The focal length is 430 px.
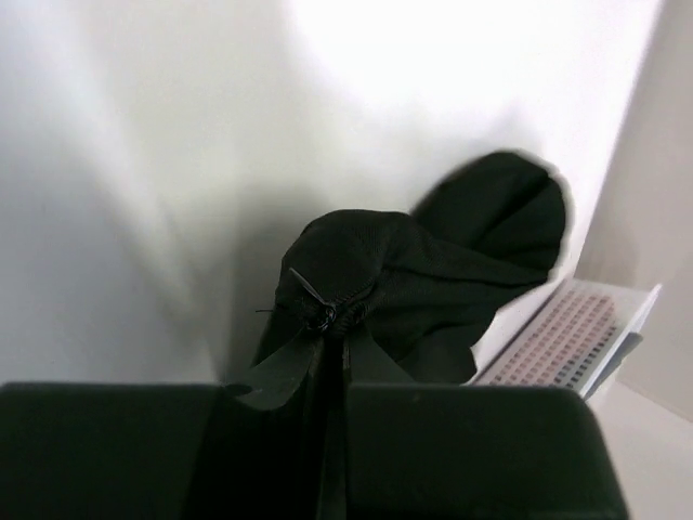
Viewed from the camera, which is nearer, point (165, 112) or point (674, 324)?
point (165, 112)

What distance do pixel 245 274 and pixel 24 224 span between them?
85 millimetres

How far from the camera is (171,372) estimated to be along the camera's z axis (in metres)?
0.19

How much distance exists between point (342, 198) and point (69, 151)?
0.391ft

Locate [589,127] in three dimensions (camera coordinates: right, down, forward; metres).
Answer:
(0.231, -0.128, 0.416)

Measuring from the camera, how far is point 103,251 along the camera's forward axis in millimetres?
143

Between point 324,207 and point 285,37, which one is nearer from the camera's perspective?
point 285,37

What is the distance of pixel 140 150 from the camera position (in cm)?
13.8

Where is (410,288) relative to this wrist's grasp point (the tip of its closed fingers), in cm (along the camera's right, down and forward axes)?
(3.1, -0.5, 4.7)

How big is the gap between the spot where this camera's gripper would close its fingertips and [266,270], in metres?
0.06

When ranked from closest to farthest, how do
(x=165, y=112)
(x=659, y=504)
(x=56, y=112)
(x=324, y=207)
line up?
1. (x=56, y=112)
2. (x=165, y=112)
3. (x=324, y=207)
4. (x=659, y=504)

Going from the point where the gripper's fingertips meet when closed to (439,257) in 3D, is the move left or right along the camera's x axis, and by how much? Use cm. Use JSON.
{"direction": "right", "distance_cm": 4.6}

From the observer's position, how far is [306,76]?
0.17 meters

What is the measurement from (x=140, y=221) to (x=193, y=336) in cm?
6.1

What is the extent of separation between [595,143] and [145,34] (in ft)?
1.49

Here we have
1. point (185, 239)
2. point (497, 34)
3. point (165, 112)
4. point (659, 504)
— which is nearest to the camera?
point (165, 112)

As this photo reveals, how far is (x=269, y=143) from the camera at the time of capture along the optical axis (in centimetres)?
17.1

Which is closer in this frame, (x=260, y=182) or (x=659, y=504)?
(x=260, y=182)

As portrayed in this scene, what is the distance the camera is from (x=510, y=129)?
0.999 ft

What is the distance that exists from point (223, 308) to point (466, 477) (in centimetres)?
17.5

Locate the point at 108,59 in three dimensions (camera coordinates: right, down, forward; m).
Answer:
(-0.071, -0.057, 0.121)

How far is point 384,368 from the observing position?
88 mm

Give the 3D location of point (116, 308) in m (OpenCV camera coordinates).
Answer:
(-0.088, 0.019, 0.156)

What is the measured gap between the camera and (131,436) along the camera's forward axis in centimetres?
3.2

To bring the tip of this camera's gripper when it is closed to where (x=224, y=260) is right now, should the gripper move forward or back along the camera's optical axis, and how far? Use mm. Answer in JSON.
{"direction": "forward", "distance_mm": 31}

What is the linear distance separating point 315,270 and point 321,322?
0.03 m

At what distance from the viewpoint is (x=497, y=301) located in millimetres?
250
